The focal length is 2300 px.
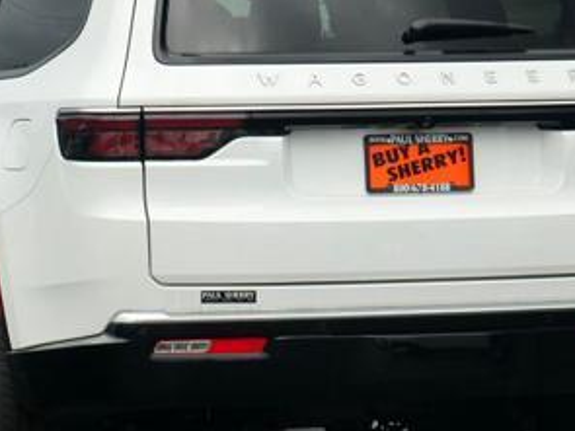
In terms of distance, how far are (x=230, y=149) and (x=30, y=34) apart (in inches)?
37.8

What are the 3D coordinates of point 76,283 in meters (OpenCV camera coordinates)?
(-0.57, 0.19, 6.22)

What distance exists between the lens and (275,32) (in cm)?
635

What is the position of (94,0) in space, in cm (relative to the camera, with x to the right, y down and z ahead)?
(-54, -60, 643)

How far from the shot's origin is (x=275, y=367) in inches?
242

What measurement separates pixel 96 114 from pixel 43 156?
26 centimetres

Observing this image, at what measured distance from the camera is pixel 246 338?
20.2 feet

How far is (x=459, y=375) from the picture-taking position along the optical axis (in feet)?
20.6

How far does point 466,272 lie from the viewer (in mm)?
6310

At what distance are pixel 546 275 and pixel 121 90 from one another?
1.28 meters

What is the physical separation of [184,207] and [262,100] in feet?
1.17

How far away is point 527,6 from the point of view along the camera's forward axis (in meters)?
6.61

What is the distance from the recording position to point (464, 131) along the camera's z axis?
20.9 ft

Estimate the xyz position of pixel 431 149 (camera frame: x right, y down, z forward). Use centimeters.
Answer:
(40, -18, 633)

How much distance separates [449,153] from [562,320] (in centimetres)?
56

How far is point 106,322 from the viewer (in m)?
6.18

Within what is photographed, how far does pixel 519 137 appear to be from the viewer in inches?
253

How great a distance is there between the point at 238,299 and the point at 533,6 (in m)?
1.26
